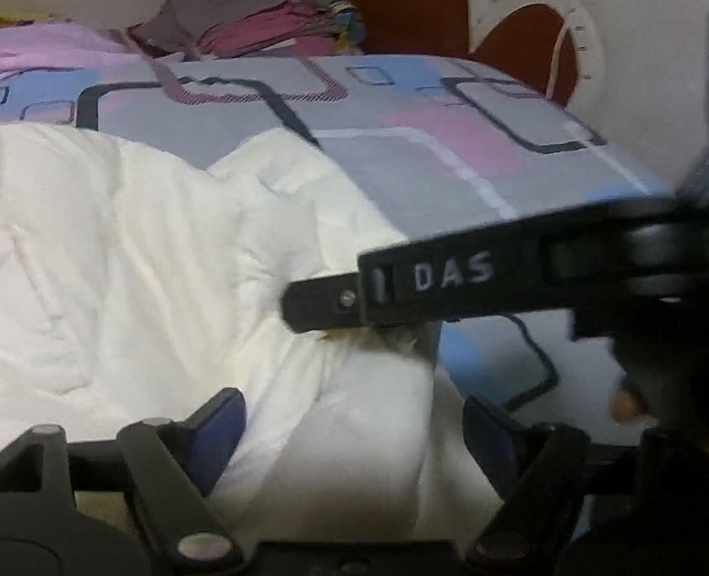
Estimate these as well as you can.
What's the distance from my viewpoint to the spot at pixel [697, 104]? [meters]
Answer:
0.873 meters
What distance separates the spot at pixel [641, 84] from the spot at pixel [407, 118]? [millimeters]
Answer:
713 millimeters
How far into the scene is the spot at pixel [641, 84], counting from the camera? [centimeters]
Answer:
96.5 centimeters
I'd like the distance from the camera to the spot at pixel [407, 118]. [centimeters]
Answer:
64.4 centimeters
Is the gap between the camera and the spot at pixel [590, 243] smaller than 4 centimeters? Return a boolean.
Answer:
false
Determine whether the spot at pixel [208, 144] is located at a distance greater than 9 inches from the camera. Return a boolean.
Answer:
true
